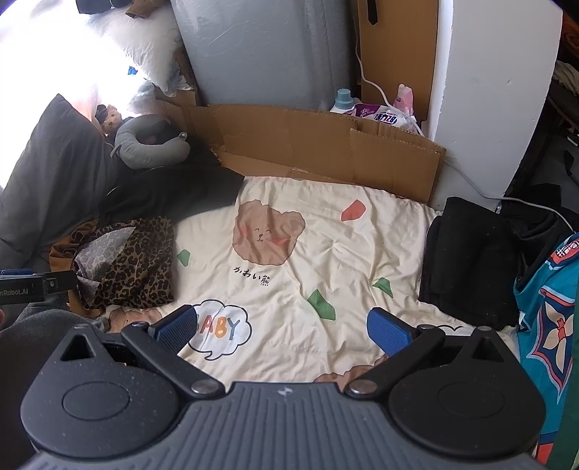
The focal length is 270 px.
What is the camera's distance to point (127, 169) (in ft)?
2.637

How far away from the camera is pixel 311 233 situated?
0.692m

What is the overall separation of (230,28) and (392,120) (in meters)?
0.529

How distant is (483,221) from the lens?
56.5 centimetres

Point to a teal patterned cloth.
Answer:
(549,307)

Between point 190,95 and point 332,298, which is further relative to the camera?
point 190,95

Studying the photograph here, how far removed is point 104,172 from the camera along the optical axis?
74.7 cm

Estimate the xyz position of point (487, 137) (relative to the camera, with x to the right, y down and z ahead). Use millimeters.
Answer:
(458, -240, 458)

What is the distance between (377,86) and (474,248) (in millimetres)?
623

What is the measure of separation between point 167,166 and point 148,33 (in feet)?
1.618

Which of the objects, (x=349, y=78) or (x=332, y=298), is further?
(x=349, y=78)

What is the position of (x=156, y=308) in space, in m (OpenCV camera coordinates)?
(-0.357, 0.182, 0.648)

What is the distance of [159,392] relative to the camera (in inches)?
1.92

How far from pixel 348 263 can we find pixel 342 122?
363 mm

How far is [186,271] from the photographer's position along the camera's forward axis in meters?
0.693

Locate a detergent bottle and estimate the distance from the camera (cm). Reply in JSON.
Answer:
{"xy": [344, 99], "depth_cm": 69.3}

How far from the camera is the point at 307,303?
58.9 cm

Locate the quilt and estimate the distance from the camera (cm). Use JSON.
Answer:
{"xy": [325, 235], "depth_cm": 68.1}

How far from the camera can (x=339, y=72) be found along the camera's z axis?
72.5 cm
